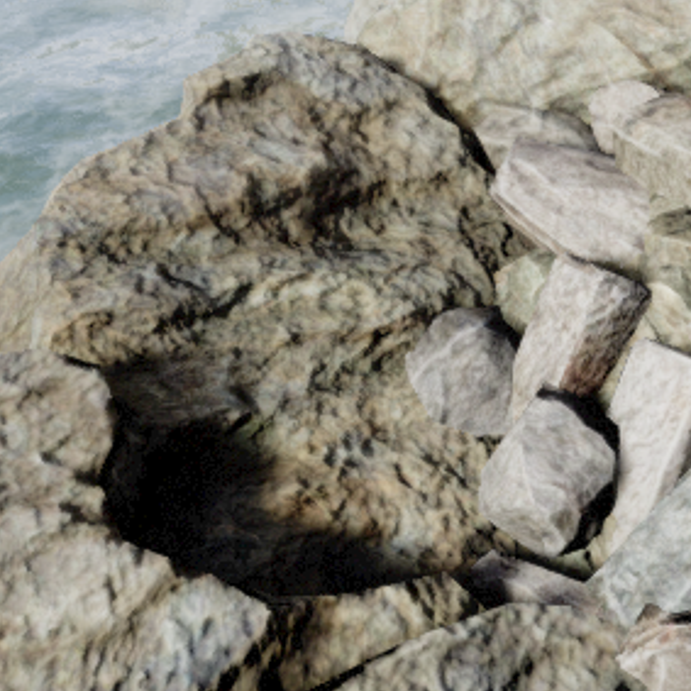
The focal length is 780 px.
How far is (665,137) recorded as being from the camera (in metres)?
2.90

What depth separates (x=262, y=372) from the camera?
3.04 metres

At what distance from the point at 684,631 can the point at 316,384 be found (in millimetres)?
1501

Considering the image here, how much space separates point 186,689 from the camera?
229cm

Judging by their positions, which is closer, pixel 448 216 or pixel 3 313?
pixel 3 313

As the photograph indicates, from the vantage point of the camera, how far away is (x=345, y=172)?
369 centimetres

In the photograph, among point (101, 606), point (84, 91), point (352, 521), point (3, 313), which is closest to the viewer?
point (101, 606)

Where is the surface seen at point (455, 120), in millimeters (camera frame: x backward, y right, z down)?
(-4093, 607, -1237)

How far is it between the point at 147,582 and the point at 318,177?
6.34ft

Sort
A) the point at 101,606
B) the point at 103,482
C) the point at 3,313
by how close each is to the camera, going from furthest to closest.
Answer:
the point at 3,313, the point at 103,482, the point at 101,606

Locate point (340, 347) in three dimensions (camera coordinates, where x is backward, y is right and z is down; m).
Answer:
(-3.10, 0.00, -0.01)

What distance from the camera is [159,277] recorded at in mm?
3201

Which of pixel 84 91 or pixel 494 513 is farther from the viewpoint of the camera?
pixel 84 91

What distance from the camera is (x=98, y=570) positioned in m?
2.41

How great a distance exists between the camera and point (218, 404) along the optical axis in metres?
2.92

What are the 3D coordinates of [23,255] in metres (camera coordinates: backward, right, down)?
(-3.34, -1.30, -0.40)

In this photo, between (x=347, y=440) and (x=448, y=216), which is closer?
(x=347, y=440)

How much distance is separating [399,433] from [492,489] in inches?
16.5

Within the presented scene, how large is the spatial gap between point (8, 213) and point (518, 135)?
5.38 meters

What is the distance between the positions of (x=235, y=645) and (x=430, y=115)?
268 cm

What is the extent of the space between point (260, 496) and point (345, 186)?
5.11ft

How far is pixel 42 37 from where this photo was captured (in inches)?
430

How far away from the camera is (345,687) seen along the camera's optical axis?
2.24 m
